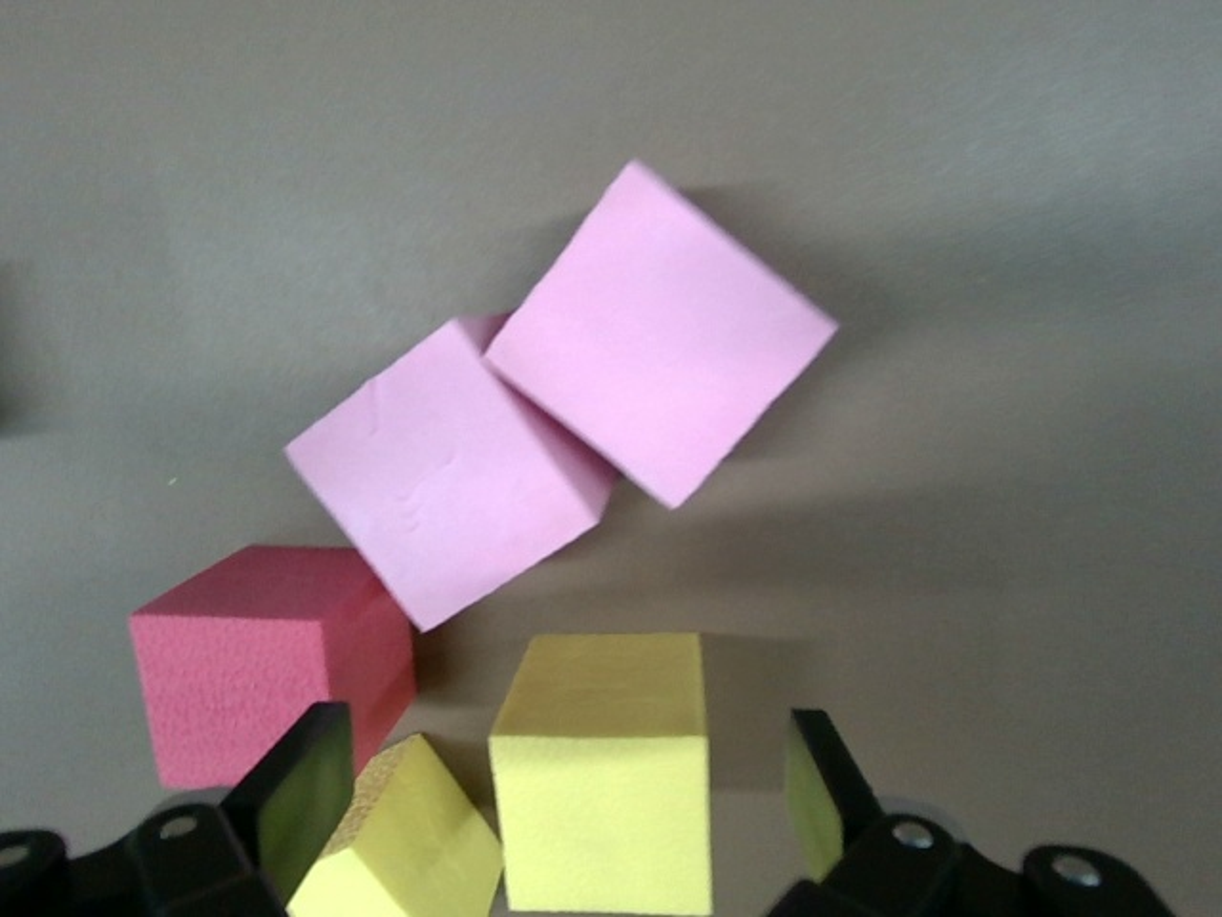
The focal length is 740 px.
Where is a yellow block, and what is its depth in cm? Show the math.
Pixel: (602, 765)
Edge pixels: (494, 778), (709, 773)
Apparent size = √((709 − 494)² + (778 − 773)²) = 215 px
Physical size ≈ 6.1 cm
Depth = focal length × physical size ÷ apparent size = 740 × 6.1 ÷ 215 = 21.0 cm
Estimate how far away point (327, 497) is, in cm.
19.7
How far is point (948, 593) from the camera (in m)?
0.249
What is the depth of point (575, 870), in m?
0.214
